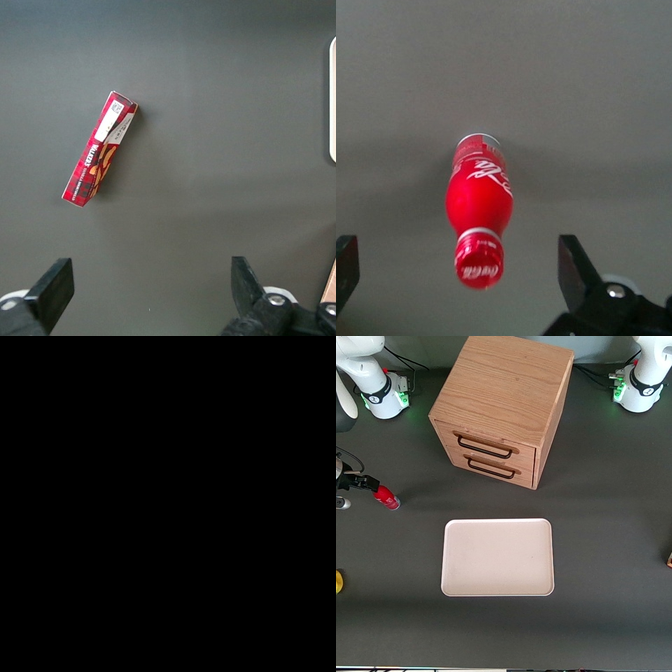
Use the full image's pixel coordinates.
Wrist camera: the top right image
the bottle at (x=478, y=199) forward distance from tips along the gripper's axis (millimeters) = 59
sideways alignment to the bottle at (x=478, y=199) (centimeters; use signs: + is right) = 1.1
